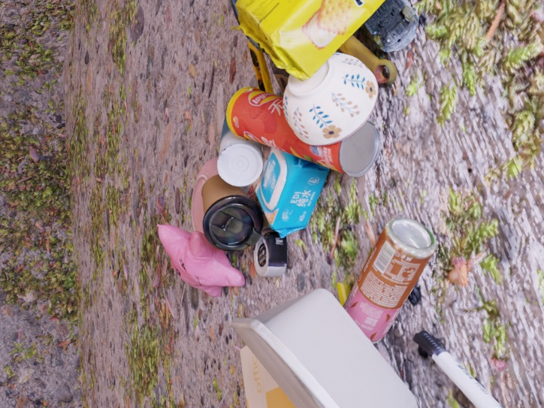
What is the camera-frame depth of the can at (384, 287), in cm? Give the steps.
Opposite edges: (419, 222), (359, 327)
Actual span parallel to the image plane: about 13.1 cm
Span in the image = sqrt((419 - 359)^2 + (327 - 222)^2) = 121 px
Focal length: about 690 px
Depth = focal length * actual span / span in the image = 690 * 13.1 / 121 = 74.7 cm
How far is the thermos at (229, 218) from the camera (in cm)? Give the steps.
Opposite edges: (216, 175), (216, 247)
Actual span parallel to the image plane: about 11.3 cm
Span in the image = 247 - 175 = 72 px
Depth = focal length * actual span / span in the image = 690 * 11.3 / 72 = 108.3 cm
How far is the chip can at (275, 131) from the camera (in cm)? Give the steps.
Opposite edges: (226, 108), (378, 154)
Actual span parallel to the image plane: about 19.9 cm
Span in the image = sqrt((378 - 226)^2 + (154 - 108)^2) = 159 px
Depth = focal length * actual span / span in the image = 690 * 19.9 / 159 = 86.4 cm
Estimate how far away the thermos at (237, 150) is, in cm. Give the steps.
Opposite edges: (226, 123), (226, 183)
Actual span parallel to the image plane: about 9.1 cm
Span in the image = 183 - 123 = 60 px
Depth = focal length * actual span / span in the image = 690 * 9.1 / 60 = 104.7 cm
